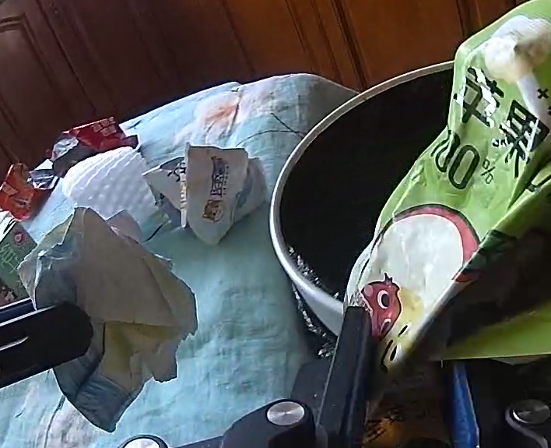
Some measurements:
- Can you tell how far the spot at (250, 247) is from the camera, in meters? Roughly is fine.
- ~0.26 meters.
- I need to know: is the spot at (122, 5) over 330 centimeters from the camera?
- No.
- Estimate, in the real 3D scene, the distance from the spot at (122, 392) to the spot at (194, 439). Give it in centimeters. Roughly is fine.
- ~5 centimeters.
